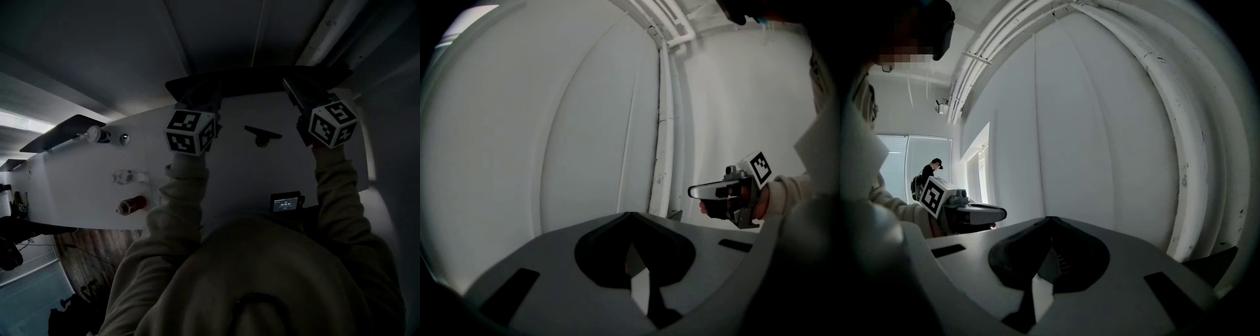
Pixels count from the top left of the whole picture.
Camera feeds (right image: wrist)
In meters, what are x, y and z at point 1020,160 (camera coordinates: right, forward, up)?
(-0.179, 0.546, 0.043)

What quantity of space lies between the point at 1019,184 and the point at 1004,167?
19.0cm

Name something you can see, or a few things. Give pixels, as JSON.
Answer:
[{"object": "window", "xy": [896, 165]}]

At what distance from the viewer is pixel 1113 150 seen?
29.1 cm

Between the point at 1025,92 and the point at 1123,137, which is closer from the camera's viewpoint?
the point at 1123,137

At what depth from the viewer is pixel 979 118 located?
1.11 m

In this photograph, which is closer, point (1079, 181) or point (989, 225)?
point (989, 225)

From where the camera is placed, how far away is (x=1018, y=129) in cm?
56.3

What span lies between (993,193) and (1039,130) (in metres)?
0.60

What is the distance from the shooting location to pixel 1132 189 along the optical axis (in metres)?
0.26

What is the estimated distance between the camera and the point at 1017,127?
1.875 feet

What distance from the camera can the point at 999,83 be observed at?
2.656 ft

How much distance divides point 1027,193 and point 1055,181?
191 mm

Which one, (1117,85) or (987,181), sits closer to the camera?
(1117,85)

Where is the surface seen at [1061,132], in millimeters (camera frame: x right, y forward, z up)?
(41, 400, 150)

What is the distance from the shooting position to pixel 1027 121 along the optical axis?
522 mm

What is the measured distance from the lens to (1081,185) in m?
0.35

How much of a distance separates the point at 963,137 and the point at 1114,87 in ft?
9.83
